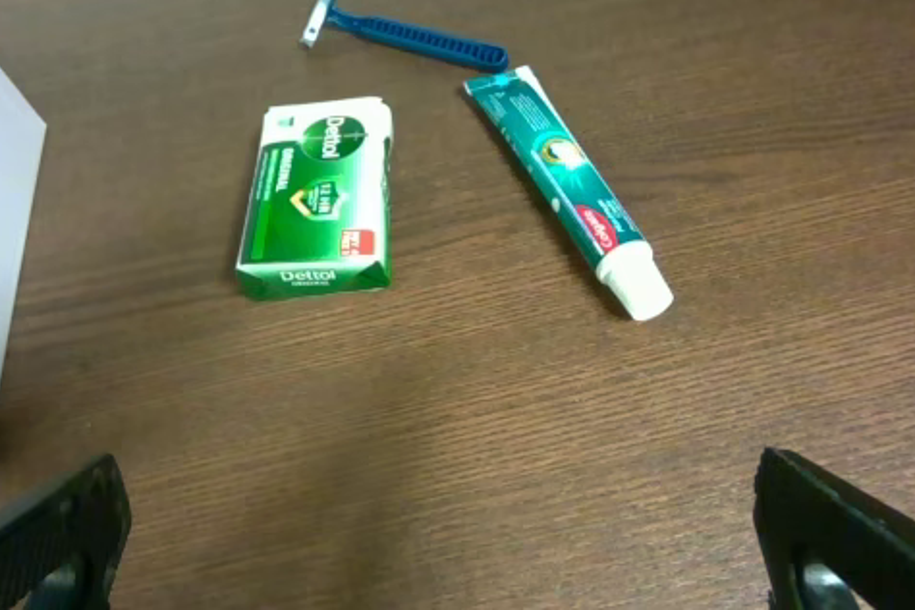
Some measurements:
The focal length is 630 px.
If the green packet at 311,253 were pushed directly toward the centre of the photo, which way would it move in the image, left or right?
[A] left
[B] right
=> B
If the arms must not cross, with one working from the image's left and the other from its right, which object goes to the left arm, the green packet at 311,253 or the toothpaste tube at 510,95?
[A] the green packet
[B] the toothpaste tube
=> A
